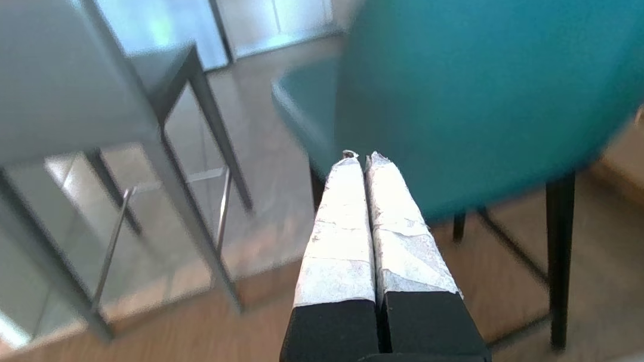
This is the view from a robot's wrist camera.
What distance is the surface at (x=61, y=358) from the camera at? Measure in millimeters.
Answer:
Looks like 982mm.
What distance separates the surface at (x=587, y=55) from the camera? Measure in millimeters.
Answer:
About 310mm.
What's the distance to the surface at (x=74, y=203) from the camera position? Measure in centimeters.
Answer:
154.1cm.
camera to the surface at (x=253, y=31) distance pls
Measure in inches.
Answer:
It's about 98.2in away.
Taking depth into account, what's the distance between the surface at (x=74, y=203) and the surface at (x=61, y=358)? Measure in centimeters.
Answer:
Somewhere around 73.9cm.
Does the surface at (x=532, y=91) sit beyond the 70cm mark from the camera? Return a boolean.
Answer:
False
